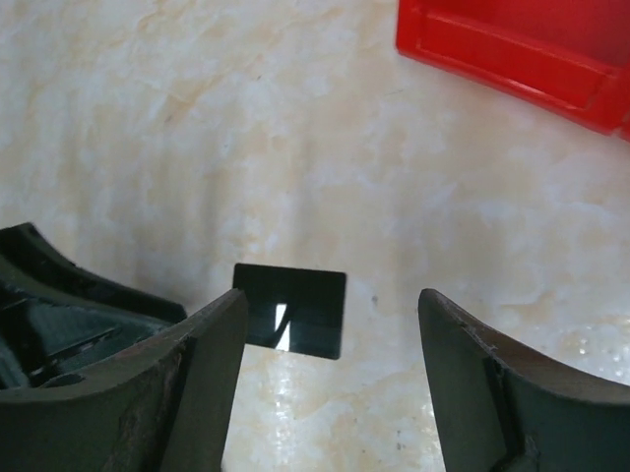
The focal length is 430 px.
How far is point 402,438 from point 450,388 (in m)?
0.151

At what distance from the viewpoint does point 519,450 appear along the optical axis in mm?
66

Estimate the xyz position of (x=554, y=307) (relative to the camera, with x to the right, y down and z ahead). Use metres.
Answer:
(0.123, 0.037, 0.209)

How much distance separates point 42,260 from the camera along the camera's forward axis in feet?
0.888

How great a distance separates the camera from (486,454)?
0.080m

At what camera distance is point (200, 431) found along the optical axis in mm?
100

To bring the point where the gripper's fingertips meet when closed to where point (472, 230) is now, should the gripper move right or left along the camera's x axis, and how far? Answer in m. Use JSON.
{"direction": "right", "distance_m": 0.081}

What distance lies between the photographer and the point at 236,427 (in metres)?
0.286

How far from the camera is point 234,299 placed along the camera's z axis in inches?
5.20

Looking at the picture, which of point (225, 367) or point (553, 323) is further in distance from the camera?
point (553, 323)

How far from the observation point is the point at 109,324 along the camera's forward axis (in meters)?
0.248

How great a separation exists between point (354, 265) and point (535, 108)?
0.135 metres

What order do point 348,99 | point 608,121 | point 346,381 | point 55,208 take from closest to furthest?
point 608,121, point 346,381, point 348,99, point 55,208

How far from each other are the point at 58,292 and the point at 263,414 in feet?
0.466

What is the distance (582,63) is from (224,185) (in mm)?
230

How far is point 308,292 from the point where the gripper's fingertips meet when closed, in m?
0.126

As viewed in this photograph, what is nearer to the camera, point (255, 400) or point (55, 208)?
point (255, 400)

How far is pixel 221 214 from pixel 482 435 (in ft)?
0.841

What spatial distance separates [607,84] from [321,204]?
0.165 metres

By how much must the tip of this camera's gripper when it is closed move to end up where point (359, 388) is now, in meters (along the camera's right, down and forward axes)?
(0.020, 0.069, 0.102)

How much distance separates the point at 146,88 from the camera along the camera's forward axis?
0.364 metres

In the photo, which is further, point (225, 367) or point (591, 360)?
point (591, 360)

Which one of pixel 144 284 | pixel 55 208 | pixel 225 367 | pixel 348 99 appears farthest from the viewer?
pixel 55 208

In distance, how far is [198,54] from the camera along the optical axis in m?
0.342

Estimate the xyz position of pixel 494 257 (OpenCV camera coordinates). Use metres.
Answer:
(0.098, 0.012, 0.225)

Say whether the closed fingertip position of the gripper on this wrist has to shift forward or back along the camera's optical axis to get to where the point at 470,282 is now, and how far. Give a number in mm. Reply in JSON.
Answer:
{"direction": "forward", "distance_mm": 80}

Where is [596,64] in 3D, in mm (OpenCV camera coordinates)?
(121, -74, 174)
